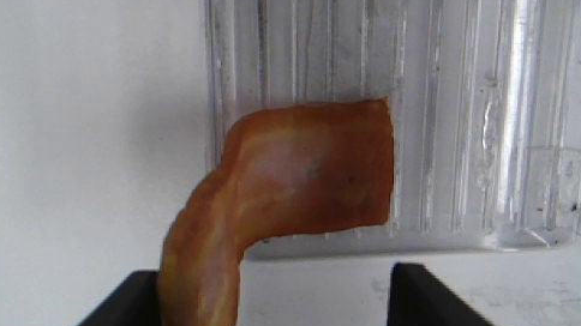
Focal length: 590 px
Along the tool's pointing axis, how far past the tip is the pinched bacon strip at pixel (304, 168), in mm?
73 mm
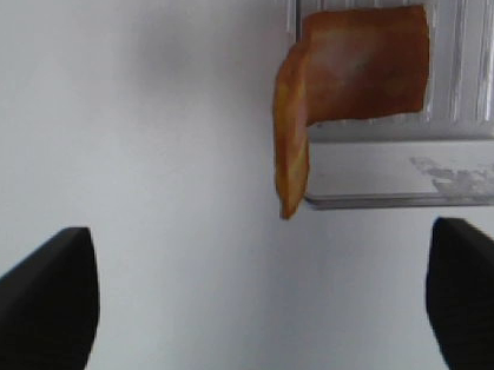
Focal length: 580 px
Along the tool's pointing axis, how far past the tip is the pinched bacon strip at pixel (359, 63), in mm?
116 mm
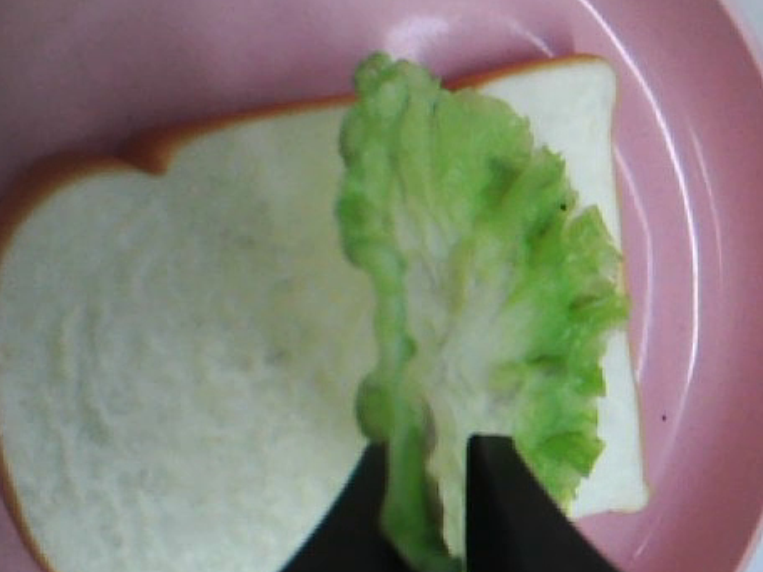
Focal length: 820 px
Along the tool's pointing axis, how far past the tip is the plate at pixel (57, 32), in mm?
45 mm
